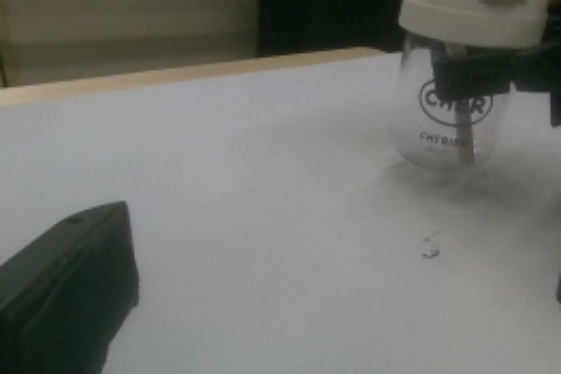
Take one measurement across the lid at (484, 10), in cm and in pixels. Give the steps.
Real span ≈ 7.8 cm
Endpoints: (403, 1), (545, 18)
Apparent span = √((545 - 403)² + (18 - 1)²) = 143 px
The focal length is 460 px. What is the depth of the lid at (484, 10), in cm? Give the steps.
Distance = focal length · real span / apparent span = 460 · 7.8 / 143 = 25.1 cm
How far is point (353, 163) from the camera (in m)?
0.344
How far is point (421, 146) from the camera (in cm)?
30.1
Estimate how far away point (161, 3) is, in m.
1.554
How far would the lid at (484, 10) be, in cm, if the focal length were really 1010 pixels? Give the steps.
Distance = focal length · real span / apparent span = 1010 · 7.8 / 143 = 55.1 cm
